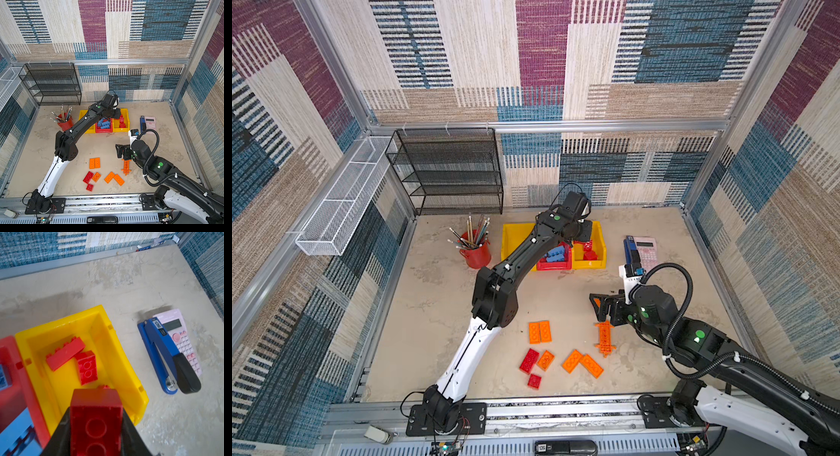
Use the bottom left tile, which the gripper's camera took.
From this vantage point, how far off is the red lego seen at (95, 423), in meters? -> 0.08 m
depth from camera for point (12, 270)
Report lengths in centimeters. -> 23 cm
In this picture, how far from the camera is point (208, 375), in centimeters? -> 34 cm
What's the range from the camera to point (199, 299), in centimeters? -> 40 cm
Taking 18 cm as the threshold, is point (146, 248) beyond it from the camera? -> yes
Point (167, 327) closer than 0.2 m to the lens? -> no
